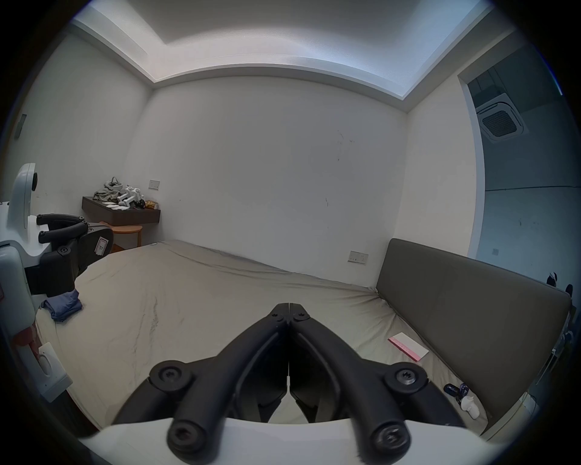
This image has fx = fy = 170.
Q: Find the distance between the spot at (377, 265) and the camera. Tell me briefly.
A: 1.42 m.
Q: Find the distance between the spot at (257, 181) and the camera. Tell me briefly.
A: 1.40 m.
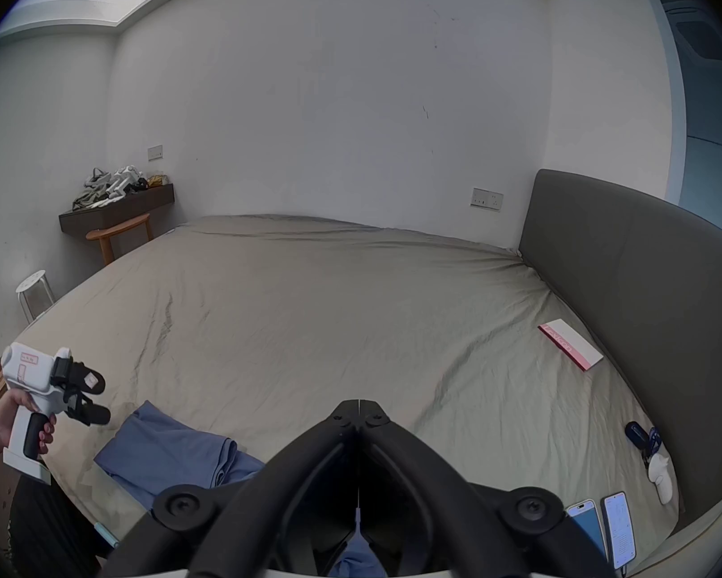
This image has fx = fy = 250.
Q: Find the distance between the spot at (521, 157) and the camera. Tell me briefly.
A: 1.06 m.
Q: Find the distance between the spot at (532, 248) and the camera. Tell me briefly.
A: 1.09 m.
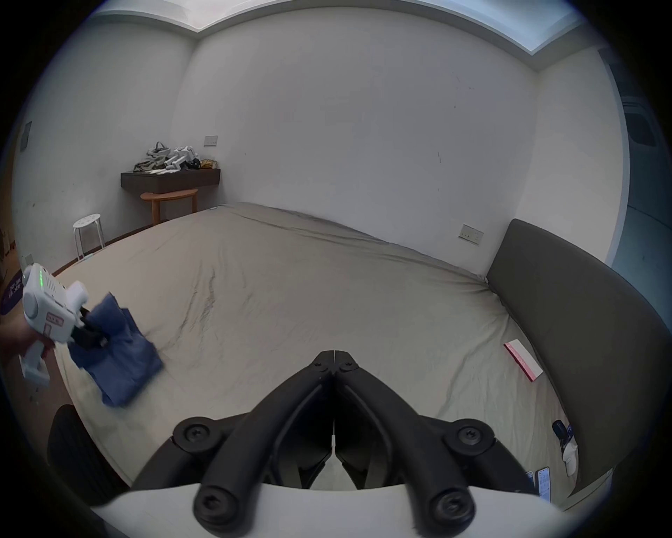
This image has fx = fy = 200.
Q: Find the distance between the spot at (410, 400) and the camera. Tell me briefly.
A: 0.35 m.
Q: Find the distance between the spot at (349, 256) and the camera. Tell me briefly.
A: 0.94 m.
